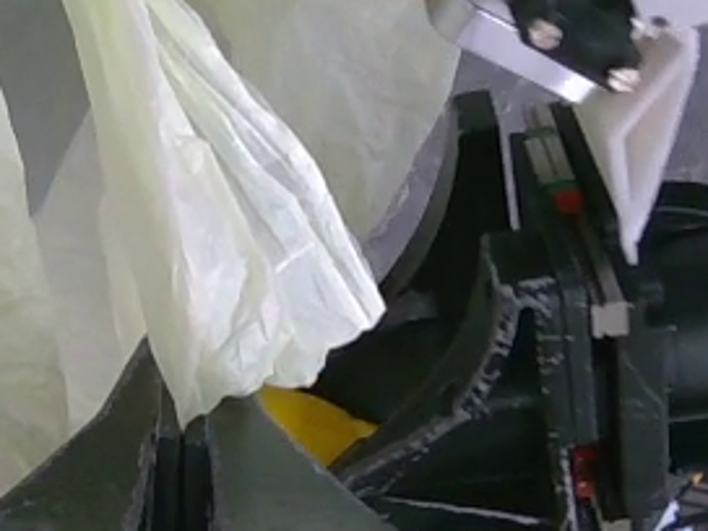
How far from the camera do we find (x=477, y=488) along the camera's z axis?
10.67 inches

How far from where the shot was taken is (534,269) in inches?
8.85

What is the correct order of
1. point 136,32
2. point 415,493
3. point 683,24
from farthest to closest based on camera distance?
point 415,493 → point 683,24 → point 136,32

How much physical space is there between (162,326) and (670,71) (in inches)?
5.51

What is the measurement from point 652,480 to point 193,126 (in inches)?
6.73

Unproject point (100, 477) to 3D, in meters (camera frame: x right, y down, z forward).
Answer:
(-0.023, 0.019, 0.090)

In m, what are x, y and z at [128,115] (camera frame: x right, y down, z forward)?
(-0.026, -0.017, 0.116)

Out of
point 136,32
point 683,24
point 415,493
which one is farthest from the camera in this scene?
point 415,493

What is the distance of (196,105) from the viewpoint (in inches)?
4.71

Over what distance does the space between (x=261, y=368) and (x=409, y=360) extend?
0.601ft

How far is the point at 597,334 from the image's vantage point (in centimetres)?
22.8

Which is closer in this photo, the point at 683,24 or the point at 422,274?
the point at 683,24

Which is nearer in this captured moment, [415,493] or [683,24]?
[683,24]

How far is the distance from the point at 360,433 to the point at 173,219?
0.679ft

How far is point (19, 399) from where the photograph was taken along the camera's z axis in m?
0.16

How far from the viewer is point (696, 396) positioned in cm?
25.0

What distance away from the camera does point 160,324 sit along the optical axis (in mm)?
119

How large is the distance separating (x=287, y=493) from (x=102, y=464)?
18mm

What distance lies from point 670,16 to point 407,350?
128 mm

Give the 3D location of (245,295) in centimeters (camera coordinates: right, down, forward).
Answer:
(-1.3, 0.4, 12.2)

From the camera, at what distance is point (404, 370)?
0.30 metres

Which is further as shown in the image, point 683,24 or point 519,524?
point 519,524

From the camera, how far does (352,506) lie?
88 millimetres
